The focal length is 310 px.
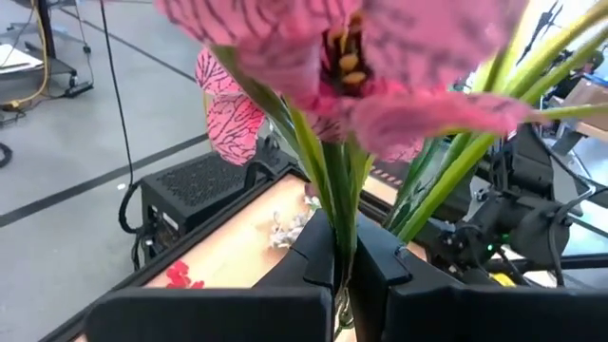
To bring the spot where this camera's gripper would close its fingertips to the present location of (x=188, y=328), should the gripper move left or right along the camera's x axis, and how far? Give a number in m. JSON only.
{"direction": "left", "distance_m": 0.024}

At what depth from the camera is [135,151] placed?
1654mm

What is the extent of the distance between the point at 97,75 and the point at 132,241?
5.002ft

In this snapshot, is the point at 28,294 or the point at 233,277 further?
the point at 28,294

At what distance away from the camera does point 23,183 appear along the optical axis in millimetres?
1307

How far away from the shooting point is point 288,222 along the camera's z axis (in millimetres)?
645

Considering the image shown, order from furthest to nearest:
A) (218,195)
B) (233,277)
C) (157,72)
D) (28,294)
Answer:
(157,72) > (28,294) > (218,195) > (233,277)

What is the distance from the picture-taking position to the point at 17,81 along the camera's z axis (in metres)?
1.665

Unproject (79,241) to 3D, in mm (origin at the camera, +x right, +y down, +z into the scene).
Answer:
(-877, 260, 1177)

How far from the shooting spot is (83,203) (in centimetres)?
131.4

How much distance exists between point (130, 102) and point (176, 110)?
0.929ft

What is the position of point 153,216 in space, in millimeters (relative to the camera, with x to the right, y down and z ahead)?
(-443, 121, 888)

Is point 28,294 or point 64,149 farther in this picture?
point 64,149

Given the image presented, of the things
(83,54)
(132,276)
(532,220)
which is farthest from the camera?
(83,54)

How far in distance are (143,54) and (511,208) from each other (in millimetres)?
2961

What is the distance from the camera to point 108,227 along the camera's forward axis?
49.52 inches

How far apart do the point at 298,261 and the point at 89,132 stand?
2.012 metres

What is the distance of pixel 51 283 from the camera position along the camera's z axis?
1.038 meters

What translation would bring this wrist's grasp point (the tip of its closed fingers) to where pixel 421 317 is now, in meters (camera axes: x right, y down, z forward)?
(0.006, 0.001, -0.067)

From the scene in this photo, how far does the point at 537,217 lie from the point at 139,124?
1.993 m

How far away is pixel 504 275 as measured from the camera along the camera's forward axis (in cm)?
43.6

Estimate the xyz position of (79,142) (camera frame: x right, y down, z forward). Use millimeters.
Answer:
(-1181, -164, 1586)

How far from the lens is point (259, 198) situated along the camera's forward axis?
678 mm

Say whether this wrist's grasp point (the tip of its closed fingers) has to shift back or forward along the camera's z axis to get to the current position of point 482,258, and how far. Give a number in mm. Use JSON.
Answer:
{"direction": "forward", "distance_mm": 332}

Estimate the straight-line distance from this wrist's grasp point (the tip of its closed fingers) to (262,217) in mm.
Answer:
540

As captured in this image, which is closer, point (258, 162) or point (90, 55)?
point (258, 162)

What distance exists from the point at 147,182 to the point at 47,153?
40.79 inches
